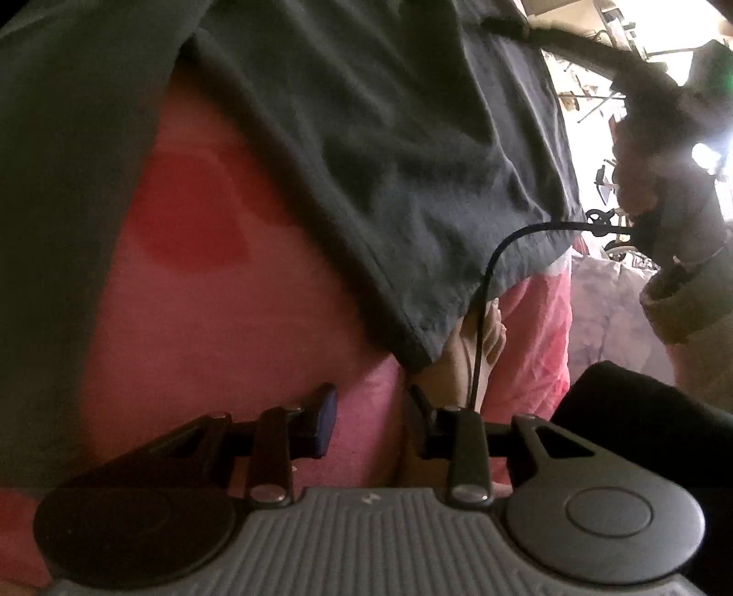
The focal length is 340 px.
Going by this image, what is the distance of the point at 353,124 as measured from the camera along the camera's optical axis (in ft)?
0.415

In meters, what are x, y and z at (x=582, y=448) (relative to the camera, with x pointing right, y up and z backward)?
(0.055, -0.035, -0.069)

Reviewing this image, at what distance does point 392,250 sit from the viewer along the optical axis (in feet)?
0.474

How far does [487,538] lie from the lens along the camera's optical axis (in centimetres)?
4.5

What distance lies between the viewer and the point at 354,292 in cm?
14.1

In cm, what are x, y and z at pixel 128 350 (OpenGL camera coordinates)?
(-7.8, -1.2, -9.0)

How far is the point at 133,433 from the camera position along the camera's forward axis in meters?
0.091

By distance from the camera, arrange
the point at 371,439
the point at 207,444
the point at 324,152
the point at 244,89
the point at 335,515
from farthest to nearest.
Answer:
the point at 371,439 > the point at 324,152 > the point at 244,89 > the point at 207,444 > the point at 335,515

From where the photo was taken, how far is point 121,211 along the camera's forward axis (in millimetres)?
82

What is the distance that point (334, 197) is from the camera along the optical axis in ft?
0.410

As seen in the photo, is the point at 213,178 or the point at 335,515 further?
the point at 213,178

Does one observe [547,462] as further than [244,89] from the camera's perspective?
No

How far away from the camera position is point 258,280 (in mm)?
116

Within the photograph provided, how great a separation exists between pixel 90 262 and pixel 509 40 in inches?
12.35

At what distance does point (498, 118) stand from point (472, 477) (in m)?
0.216

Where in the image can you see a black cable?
(490, 274)

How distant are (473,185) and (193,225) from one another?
0.144m

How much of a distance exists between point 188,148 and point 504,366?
232 millimetres

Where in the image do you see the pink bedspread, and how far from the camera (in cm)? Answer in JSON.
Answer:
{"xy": [206, 321], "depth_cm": 10.6}
